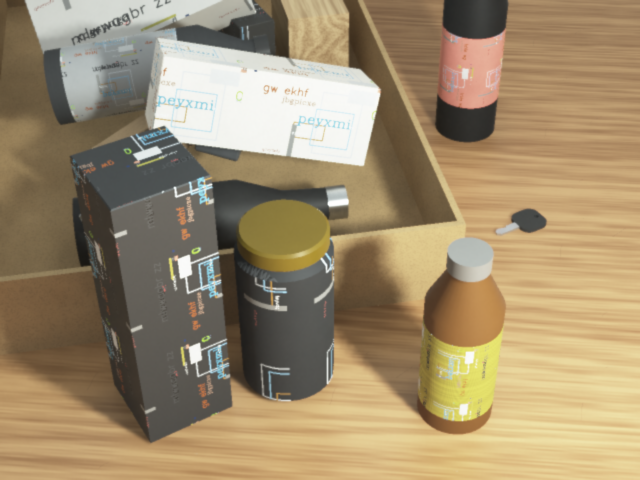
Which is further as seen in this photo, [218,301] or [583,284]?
[583,284]

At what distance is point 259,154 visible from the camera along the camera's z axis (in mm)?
1034

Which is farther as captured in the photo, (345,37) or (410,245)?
(345,37)

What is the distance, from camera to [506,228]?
94.2 cm

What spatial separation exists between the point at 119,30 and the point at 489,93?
0.367m

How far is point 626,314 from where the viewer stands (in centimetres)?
85.9

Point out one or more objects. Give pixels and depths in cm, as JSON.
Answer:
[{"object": "jar", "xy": [285, 299], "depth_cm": 71.8}, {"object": "box", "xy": [156, 277], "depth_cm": 67.4}]

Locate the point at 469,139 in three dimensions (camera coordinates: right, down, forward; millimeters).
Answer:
(149, -100, 1050)

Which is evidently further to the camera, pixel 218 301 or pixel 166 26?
pixel 166 26

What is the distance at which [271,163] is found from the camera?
102.2 cm

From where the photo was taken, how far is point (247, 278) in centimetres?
71.9

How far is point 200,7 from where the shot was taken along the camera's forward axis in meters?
1.027

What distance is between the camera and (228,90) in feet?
2.852

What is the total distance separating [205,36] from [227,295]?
0.858ft

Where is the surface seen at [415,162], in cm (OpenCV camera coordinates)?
(8.6, -7.0, 95.4)

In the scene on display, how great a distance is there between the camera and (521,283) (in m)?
0.890

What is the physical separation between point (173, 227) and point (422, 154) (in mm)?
328

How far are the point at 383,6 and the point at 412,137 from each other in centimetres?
37.5
